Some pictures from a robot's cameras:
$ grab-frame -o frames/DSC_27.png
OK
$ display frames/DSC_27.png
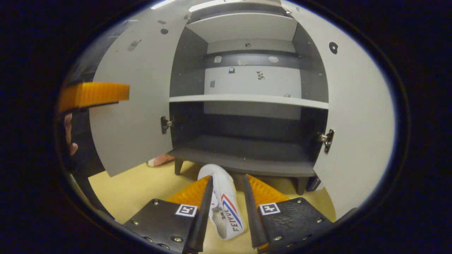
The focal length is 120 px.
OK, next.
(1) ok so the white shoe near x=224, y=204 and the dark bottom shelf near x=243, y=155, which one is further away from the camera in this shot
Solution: the dark bottom shelf
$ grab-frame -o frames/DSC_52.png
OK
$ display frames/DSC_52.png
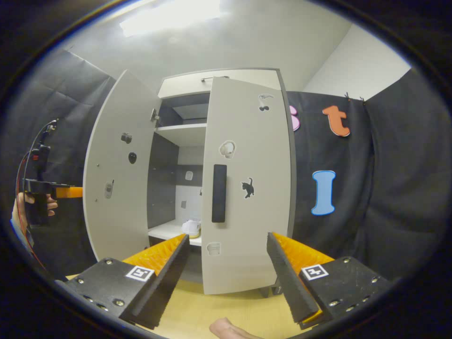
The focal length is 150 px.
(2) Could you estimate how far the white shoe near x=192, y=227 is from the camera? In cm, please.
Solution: 46.4 centimeters
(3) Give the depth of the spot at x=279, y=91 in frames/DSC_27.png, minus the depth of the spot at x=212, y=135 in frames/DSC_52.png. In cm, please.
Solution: 9.8 centimeters
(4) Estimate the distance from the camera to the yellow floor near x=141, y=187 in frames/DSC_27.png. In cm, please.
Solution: 26.8 centimeters
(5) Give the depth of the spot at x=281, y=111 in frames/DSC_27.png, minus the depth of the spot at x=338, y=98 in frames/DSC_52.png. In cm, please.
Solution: -38.2 centimeters
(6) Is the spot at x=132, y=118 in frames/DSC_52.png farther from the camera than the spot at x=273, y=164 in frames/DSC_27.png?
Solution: yep
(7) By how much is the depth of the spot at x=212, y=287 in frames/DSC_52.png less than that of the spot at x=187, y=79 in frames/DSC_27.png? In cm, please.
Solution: 11.1 centimeters
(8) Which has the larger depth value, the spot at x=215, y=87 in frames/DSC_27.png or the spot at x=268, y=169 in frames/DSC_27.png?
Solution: the spot at x=215, y=87 in frames/DSC_27.png
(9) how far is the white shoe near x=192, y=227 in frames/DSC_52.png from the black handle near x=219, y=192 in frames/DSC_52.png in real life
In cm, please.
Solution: 23.7 centimeters
